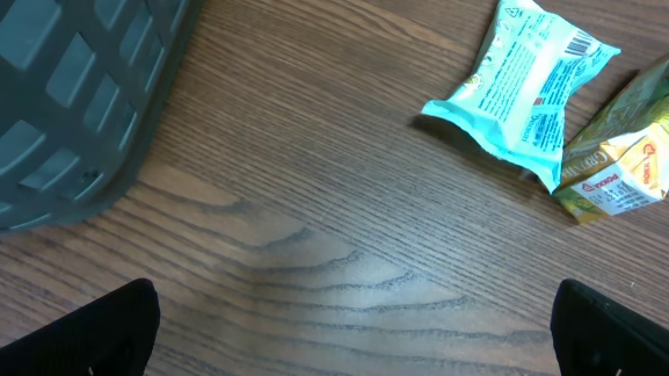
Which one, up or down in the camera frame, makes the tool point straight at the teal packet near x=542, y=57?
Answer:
up
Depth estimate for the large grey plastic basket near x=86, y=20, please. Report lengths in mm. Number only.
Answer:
120
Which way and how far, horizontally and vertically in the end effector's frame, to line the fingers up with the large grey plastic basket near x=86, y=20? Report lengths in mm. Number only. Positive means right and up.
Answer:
[-84, 62]
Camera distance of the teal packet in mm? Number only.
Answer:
231
